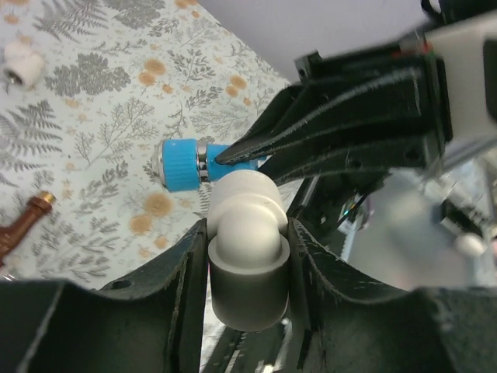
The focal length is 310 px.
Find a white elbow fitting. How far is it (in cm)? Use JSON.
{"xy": [247, 221], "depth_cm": 11.9}
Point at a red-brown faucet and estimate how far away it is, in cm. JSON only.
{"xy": [40, 203], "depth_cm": 35.1}
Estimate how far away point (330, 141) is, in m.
0.189
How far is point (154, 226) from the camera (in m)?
0.431
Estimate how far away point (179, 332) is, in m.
0.072
